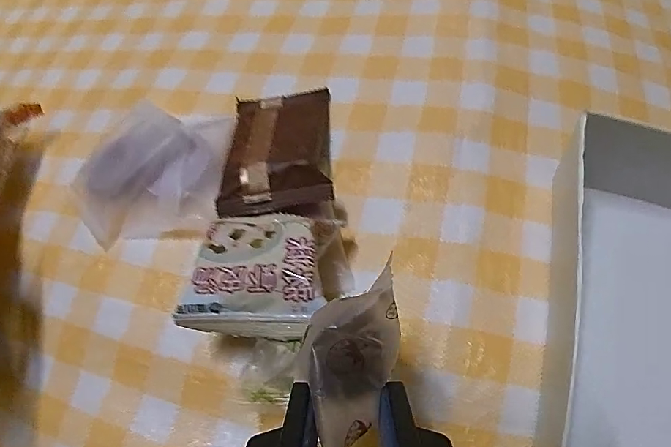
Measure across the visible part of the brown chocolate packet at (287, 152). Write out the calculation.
True size ~ 5.0 cm
Opposite edges: (226, 155), (329, 150)
Apparent size = sqrt((329 - 226)**2 + (155 - 150)**2) = 103 px
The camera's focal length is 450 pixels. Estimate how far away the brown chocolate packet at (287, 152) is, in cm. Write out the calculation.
Distance from the camera = focal length * true size / apparent size = 450 * 5.0 / 103 = 21.8 cm
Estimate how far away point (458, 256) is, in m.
0.185
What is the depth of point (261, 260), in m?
0.162
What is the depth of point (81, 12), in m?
0.282
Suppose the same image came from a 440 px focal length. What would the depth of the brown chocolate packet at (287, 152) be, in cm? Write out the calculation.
Distance from the camera = focal length * true size / apparent size = 440 * 5.0 / 103 = 21.4 cm
